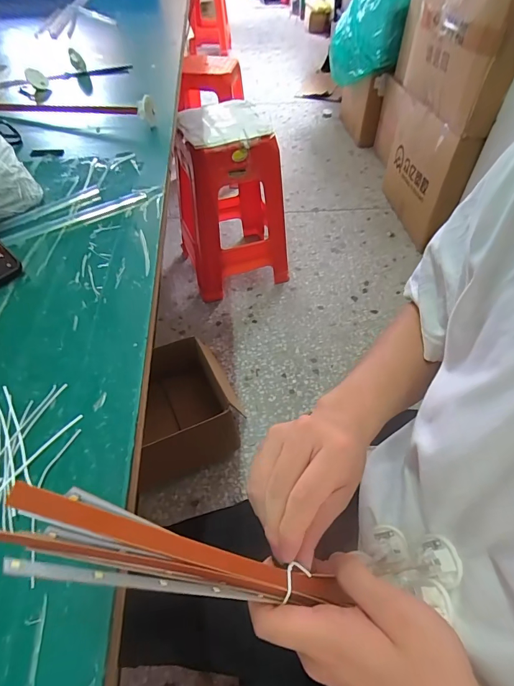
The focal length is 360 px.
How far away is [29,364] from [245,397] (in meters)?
0.893

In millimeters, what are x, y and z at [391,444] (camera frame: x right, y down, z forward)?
(151, 117, 397)

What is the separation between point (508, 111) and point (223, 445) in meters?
1.363

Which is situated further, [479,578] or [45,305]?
[45,305]

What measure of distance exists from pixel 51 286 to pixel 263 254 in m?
1.115

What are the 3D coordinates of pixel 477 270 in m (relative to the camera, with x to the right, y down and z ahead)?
(0.144, -0.046, 0.240)

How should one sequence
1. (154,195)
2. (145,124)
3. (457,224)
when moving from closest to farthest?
1. (457,224)
2. (154,195)
3. (145,124)

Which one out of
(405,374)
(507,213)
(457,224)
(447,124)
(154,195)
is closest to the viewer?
(507,213)

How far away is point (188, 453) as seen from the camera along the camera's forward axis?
959 mm

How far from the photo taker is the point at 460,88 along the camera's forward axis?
4.178 feet

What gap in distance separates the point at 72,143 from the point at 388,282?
4.114ft

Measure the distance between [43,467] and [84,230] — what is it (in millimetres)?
278

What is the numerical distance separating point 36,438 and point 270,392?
3.113 feet

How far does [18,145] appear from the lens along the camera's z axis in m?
0.554

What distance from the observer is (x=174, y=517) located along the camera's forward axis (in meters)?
0.905

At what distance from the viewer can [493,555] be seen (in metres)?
0.231

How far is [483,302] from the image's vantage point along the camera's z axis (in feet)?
0.796

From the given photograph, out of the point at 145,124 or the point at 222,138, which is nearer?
the point at 145,124

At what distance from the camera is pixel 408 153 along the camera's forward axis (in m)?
1.681

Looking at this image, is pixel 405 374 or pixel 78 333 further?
pixel 405 374

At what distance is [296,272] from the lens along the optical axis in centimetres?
158.3

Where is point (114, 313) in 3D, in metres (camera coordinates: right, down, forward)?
(-0.128, -0.023, 0.334)

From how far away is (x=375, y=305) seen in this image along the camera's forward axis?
1.434 meters
